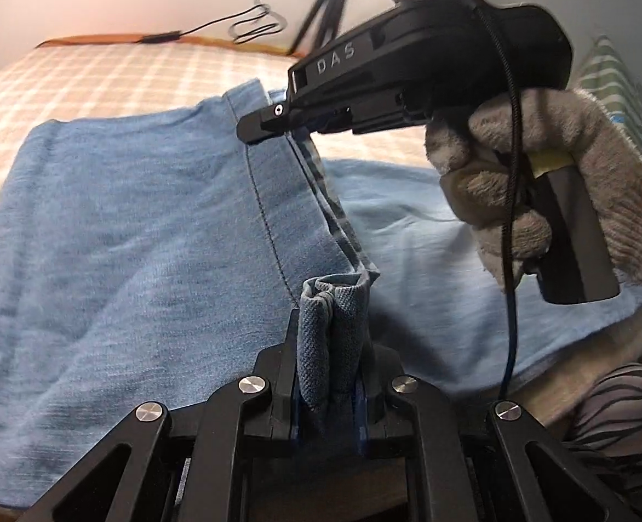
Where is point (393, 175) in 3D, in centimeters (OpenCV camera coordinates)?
(6.6, -7.7, 29.8)

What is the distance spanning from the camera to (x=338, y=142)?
0.36 meters

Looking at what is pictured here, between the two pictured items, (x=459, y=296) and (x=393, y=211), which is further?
(x=393, y=211)

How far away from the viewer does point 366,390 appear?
8.1 cm

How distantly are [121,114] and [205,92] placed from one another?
10.5 centimetres

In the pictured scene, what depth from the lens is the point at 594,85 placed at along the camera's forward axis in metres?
0.58

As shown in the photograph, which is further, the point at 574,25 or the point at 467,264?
the point at 574,25

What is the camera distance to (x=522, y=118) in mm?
92

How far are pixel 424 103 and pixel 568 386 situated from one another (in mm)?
250

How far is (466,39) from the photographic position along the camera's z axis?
0.282 feet

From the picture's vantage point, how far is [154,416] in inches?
2.69

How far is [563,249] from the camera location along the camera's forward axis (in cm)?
11.5

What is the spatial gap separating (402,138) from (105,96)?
1.218 feet

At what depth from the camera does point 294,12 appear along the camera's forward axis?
0.45m

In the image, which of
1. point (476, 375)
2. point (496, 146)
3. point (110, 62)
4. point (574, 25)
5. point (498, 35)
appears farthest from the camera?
point (574, 25)

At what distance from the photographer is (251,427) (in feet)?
0.23

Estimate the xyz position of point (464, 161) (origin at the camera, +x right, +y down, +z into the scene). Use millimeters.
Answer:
(54, -37, 116)

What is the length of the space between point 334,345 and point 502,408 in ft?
0.15

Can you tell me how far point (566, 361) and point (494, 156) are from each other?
8.57 inches

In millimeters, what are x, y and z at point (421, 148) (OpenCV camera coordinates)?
(133, -147, 422)

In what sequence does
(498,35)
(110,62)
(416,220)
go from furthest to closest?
(110,62) → (416,220) → (498,35)

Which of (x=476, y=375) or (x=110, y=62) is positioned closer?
(x=476, y=375)

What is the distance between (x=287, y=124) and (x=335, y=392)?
4.63 inches
